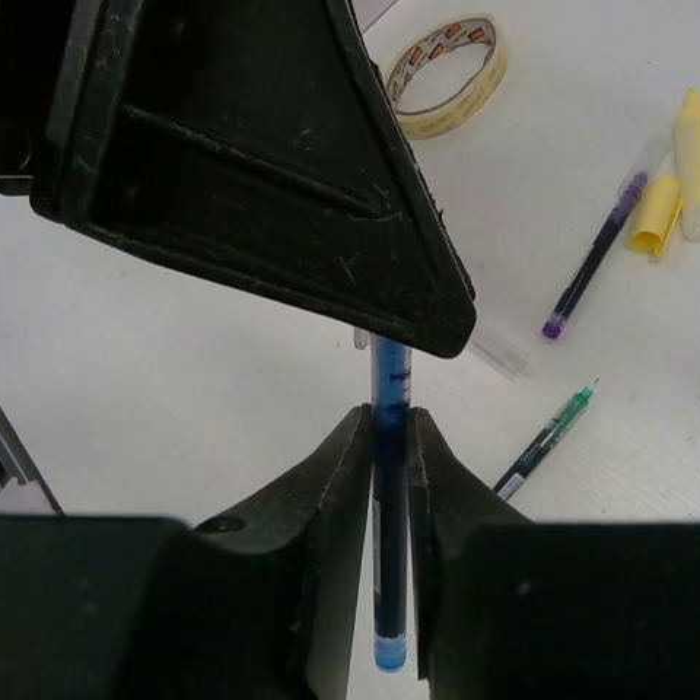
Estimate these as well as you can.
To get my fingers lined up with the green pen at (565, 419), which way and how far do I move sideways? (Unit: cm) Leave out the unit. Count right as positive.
8.3
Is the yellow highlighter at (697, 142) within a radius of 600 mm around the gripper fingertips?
Yes.
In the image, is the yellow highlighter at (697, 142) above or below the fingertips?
Above.
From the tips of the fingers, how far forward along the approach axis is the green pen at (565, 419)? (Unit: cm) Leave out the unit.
7.9
